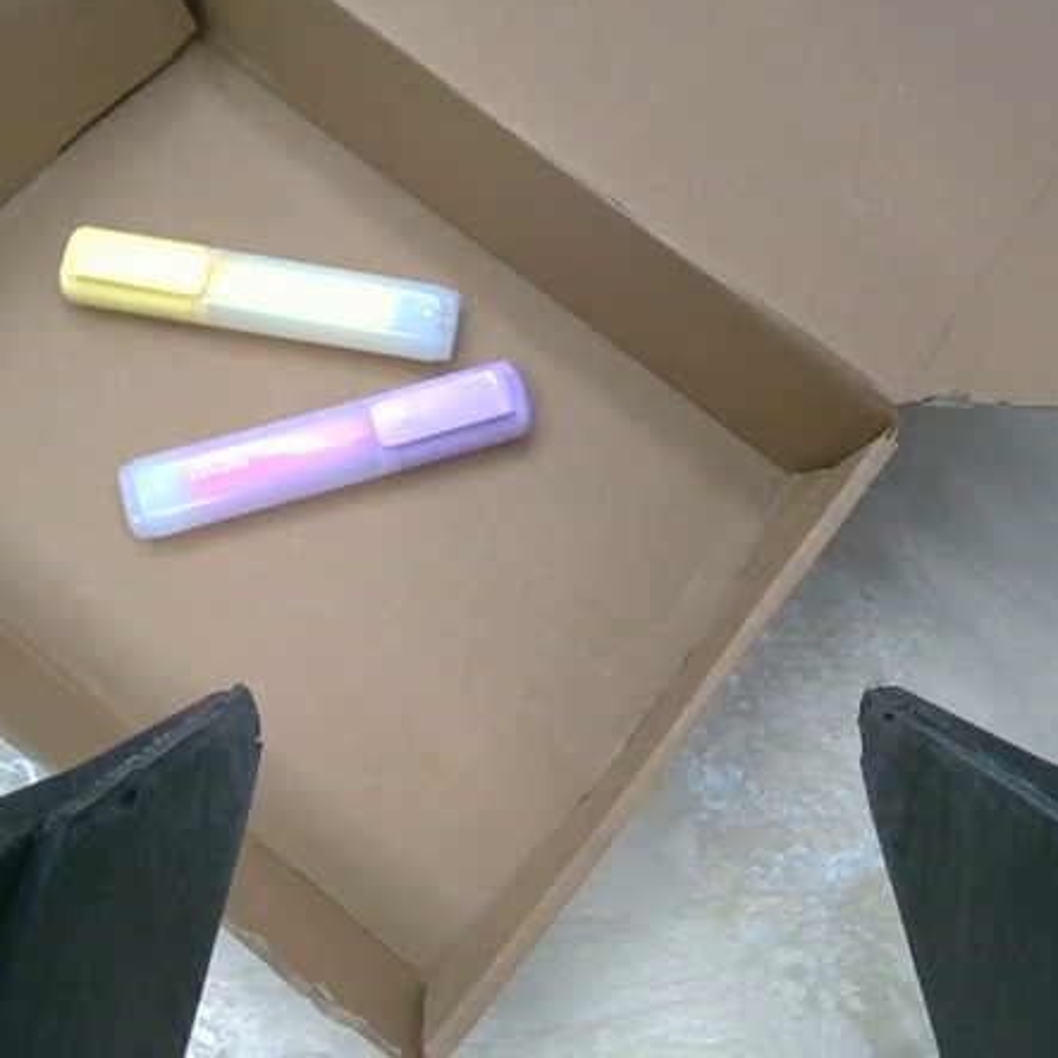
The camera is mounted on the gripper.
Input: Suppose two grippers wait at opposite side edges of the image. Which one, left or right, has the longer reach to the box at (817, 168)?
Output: left
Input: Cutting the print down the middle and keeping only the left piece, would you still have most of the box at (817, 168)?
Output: no
